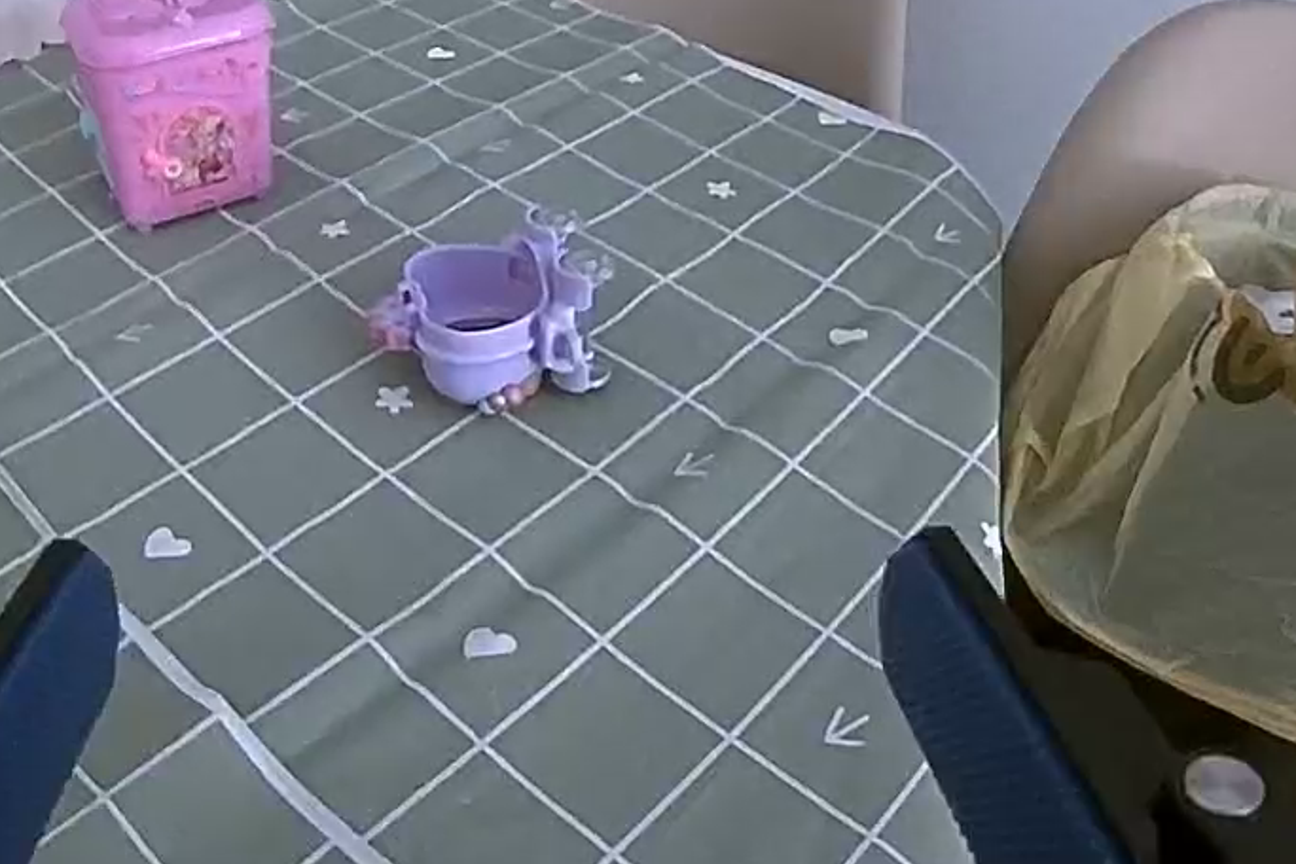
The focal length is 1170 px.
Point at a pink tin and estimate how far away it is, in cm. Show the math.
Position in the image: (175, 95)
Opposite edges: (90, 111), (271, 64)
Size in the image = sqrt((271 - 90)^2 + (111 - 64)^2) = 187 px
Actual size ≈ 7.7 cm
Distance = focal length * actual size / size in the image = 1170 * 7.7 / 187 = 48.2 cm
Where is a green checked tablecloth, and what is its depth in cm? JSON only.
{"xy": [165, 683], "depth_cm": 31.1}
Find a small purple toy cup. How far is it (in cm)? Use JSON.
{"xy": [497, 332], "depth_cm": 38.4}
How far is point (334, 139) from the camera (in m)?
0.559
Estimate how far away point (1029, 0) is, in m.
1.125
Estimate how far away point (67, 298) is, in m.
0.453
